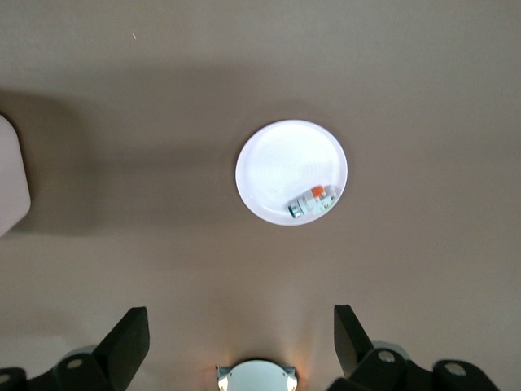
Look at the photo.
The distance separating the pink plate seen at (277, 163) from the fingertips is 382 millimetres.
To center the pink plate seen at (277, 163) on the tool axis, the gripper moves 39 millimetres right and 73 millimetres up.
